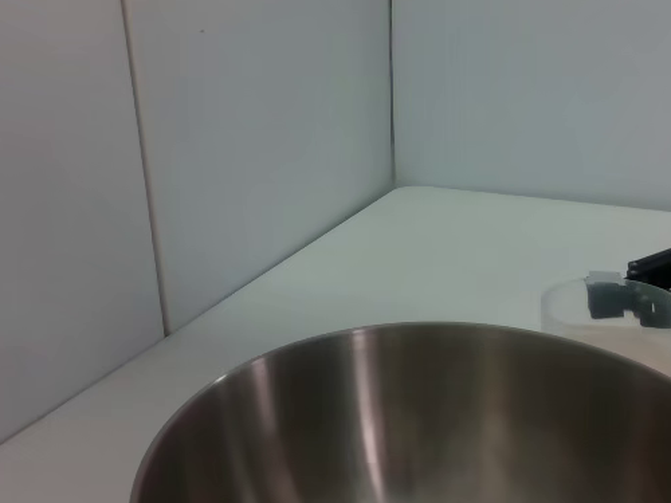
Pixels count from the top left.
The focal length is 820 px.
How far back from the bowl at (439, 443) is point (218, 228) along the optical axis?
226 mm.
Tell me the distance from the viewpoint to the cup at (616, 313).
462 mm.
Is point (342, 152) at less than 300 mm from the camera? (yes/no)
No.
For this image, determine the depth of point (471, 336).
400 mm.
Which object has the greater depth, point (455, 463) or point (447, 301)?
Point (447, 301).
